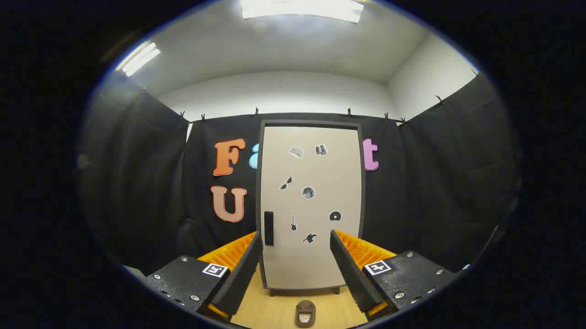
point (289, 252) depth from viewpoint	17.1 in
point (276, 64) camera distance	63.6 in
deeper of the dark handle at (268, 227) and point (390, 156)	point (390, 156)
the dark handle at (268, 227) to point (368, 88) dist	93.6 in
